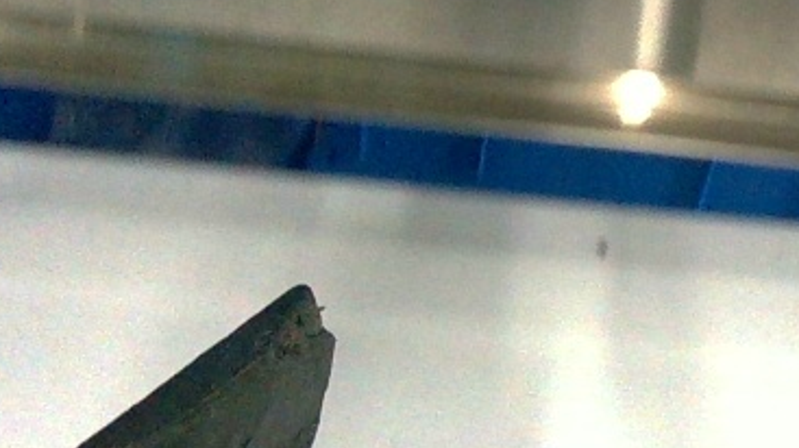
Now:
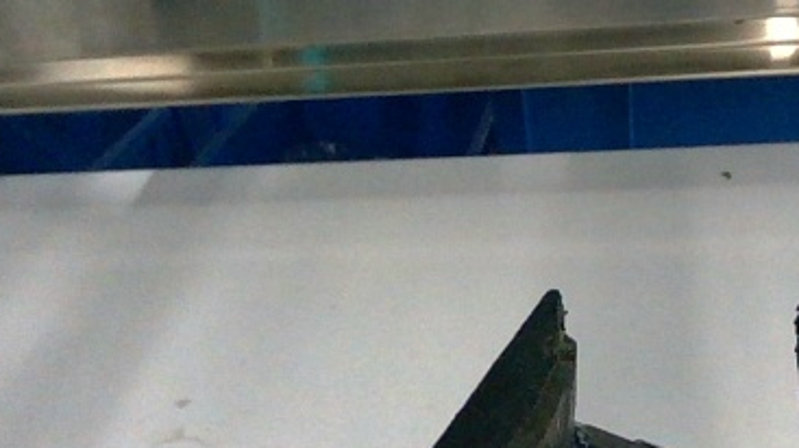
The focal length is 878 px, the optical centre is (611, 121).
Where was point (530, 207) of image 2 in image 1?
[350, 259]
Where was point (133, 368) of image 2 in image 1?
out of view
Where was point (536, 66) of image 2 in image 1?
[385, 92]
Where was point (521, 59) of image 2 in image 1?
[366, 81]
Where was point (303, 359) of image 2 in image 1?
out of view
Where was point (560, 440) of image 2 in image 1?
on the gripper
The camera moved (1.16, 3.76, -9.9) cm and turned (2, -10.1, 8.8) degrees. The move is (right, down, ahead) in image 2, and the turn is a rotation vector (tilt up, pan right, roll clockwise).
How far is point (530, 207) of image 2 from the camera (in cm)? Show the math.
In image 1: (350, 259)
Lens distortion: small
Without the rotation = (350, 259) rotated by (-2, 10.1, -8.8) degrees = (535, 311)
Disparity in y = 311 − 207 = 104 px
Pixels from centre = 311 − 121 = 190 px
Depth = (focal length × move down − pixels from centre × move ahead) / disparity = (878 × 3.76 − 190 × (-9.9)) / 104 = (3301.28 − (-1881)) / 104 = 5182.28 / 104 = 49.8 cm
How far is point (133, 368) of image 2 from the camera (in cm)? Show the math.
In image 1: out of view, so can't triangulate
Depth by eye ≈ 44.2 cm
